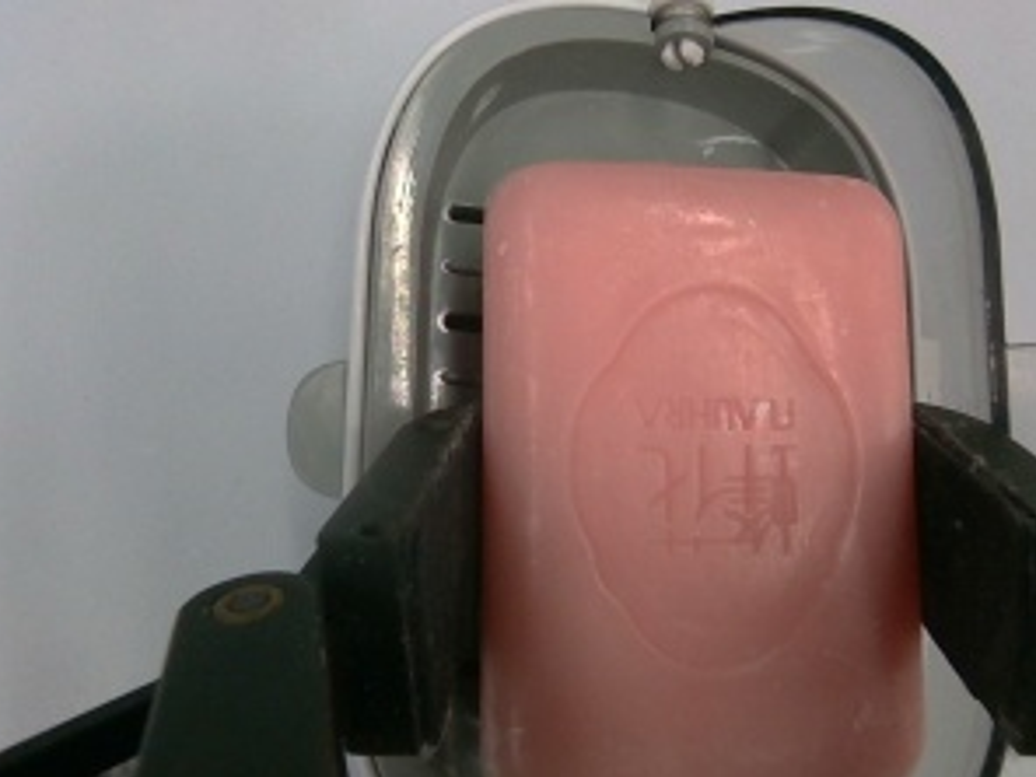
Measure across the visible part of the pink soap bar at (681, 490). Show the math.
Physical size ≈ 4.6 cm
Opposite edges: (484, 490), (911, 490)
Size in pixels = 911 - 484 = 427 px
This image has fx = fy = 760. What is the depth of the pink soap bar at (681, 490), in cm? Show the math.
Depth = focal length × physical size / size in pixels = 760 × 4.6 / 427 = 8.2 cm
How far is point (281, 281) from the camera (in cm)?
14.8
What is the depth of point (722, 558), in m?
0.078
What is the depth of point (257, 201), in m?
0.150
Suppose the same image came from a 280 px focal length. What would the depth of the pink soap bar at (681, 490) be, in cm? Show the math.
Depth = focal length × physical size / size in pixels = 280 × 4.6 / 427 = 3.0 cm
